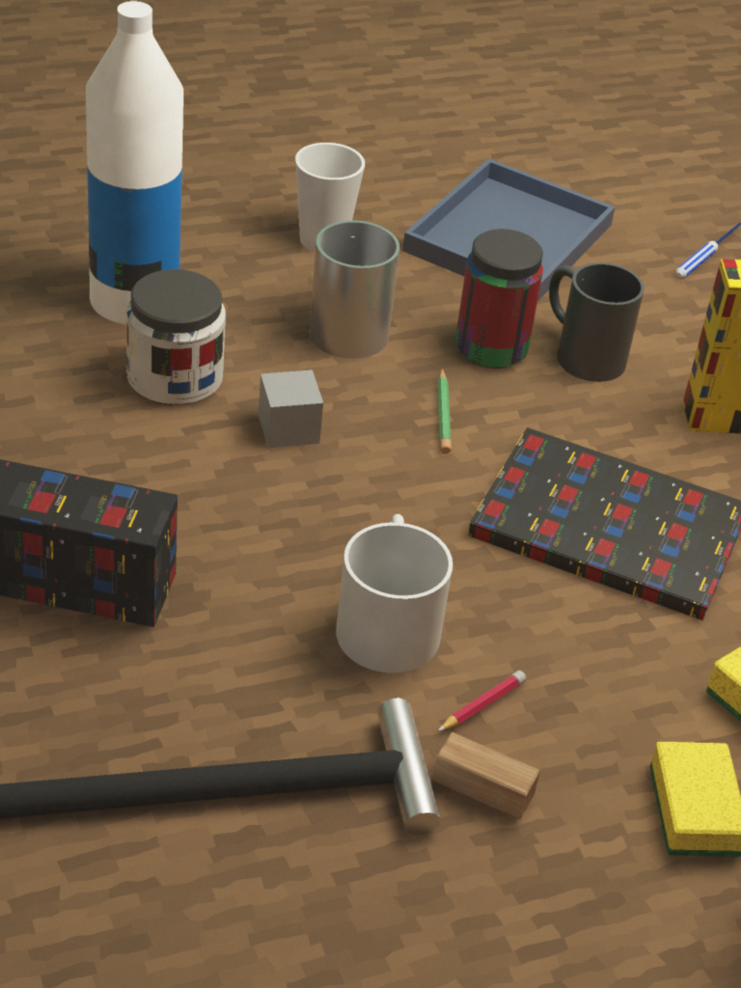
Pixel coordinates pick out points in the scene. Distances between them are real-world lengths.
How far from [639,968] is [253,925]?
0.270m

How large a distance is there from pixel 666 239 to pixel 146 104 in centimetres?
63.4

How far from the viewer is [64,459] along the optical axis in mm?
1569

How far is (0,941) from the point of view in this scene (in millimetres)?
1199

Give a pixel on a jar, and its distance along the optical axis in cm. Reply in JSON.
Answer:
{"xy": [499, 298], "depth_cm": 166.3}

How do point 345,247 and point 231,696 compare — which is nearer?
point 231,696

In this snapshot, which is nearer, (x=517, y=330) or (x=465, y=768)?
(x=465, y=768)

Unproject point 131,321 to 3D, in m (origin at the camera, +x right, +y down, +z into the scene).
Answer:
(-0.216, -0.156, 1.598)

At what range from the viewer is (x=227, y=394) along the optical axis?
65.29 inches

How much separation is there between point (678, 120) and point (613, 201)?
0.714ft

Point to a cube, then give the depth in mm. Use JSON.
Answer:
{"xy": [290, 408], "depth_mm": 1580}

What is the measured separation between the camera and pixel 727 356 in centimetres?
161.9

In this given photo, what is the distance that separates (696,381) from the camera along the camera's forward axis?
1664 mm

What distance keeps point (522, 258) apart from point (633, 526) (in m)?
0.287

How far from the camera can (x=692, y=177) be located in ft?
6.653

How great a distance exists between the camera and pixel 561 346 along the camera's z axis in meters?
1.731

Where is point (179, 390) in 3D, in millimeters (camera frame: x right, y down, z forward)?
(-175, -95, 1621)

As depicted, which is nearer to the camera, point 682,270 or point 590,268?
point 590,268

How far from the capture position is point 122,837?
1272 mm
